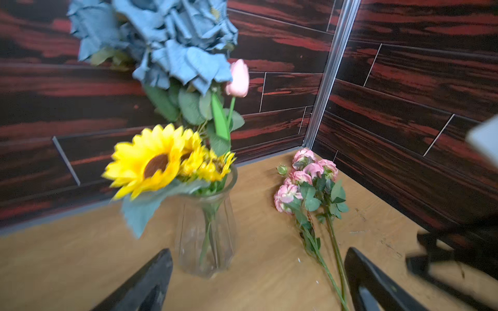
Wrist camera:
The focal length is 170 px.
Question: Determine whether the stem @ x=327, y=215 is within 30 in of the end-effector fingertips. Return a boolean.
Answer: true

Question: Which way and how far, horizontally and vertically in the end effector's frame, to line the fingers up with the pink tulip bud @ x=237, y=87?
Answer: left 0.9 in, up 2.4 in

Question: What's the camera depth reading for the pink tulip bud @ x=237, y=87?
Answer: 9.1 in

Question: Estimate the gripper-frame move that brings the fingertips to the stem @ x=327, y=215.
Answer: right 7.2 in, down 9.1 in, forward 10.5 in

